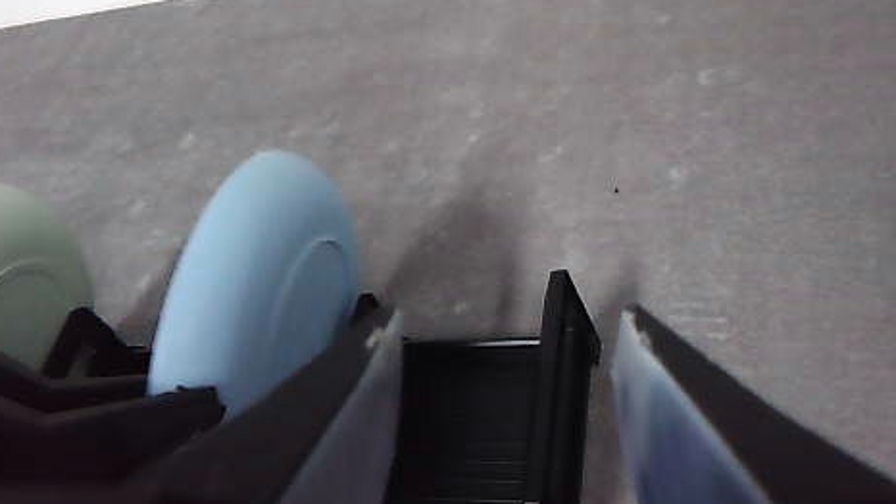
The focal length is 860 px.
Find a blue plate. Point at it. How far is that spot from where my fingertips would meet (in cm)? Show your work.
Where the fingertips would meet: at (510, 326), depth ~ 13.4 cm
Blue plate: at (256, 279), depth ~ 34.9 cm
Ahead = object depth - fingertip depth = 34.9 - 13.4 = 21.5 cm
Right of the fingertips ~ -10.2 cm
Down from the fingertips ~ 2.3 cm
Total distance = sqrt(ahead**2 + right**2 + down**2) = sqrt(21.5**2 + (-10.2)**2 + 2.3**2) = 23.9 cm
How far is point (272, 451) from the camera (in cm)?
8.6
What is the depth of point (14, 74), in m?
0.89
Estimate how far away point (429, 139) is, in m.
0.64
